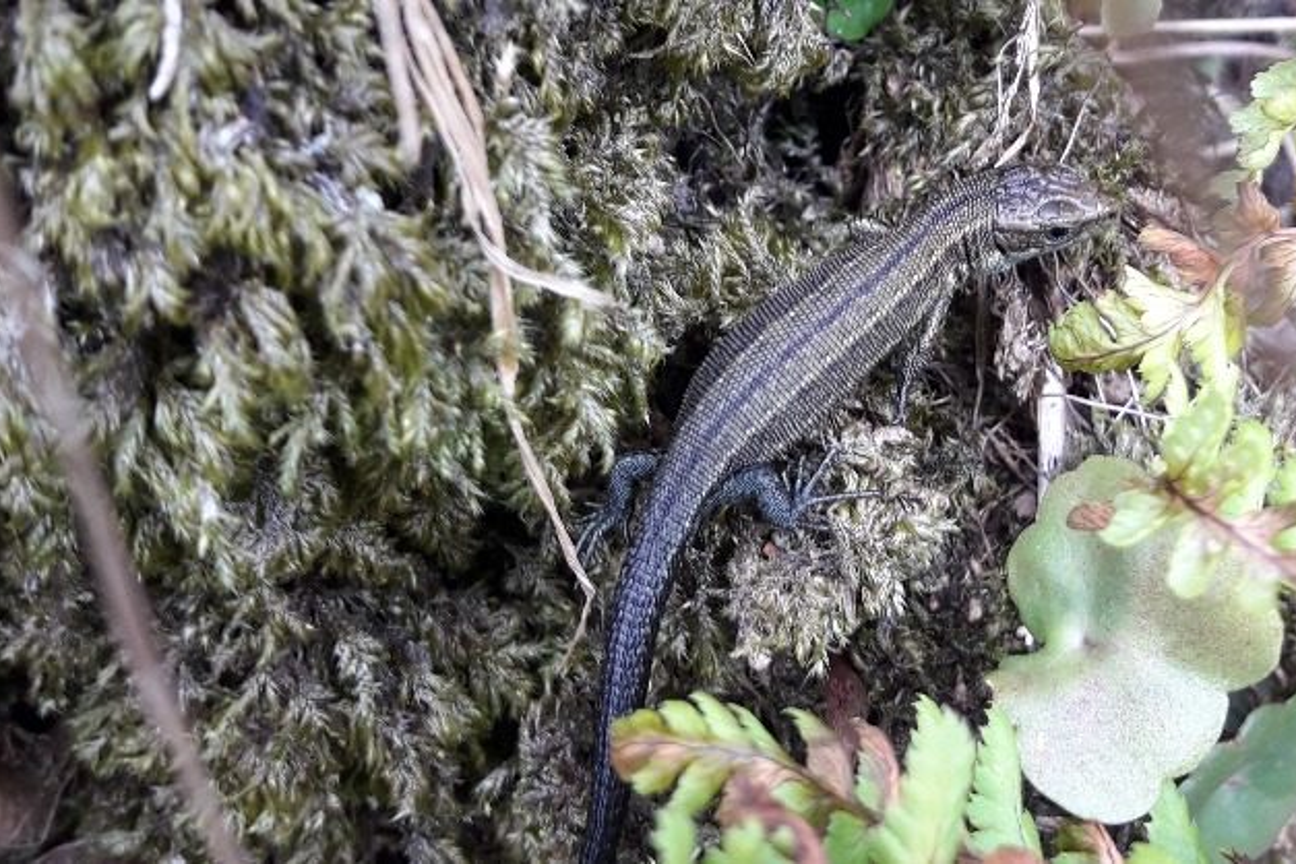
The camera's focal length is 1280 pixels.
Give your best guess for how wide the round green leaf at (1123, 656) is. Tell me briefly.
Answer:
Roughly 2.9 cm.
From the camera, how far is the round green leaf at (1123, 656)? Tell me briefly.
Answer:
It's about 13.1 cm away.
